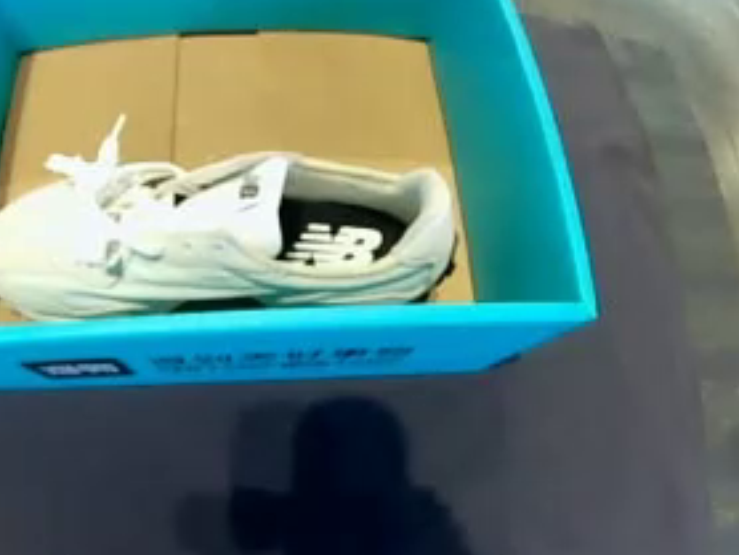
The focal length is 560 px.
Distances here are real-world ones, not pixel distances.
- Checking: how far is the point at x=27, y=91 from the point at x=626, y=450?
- 0.557m.
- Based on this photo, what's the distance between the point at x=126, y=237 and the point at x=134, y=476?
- 0.160m.
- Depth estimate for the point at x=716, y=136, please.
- 1.655m.
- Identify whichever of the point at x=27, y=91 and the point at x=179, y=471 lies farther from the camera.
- The point at x=27, y=91.
